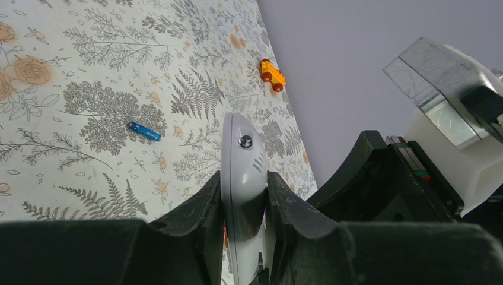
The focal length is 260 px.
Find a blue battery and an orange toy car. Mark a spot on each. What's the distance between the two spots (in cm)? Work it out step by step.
Blue battery: pixel (143, 130), depth ≈ 32.7 cm
Orange toy car: pixel (271, 75), depth ≈ 70.2 cm
Gap across the image ≈ 25.8 cm
Depth gap = 70.2 - 32.7 = 37.5 cm
Straight-line distance = √(gap across the image² + depth gap²) = √(25.8² + 37.5²) = 45.5 cm
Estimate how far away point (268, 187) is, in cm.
11.9
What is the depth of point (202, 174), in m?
0.407
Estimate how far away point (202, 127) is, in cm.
43.8
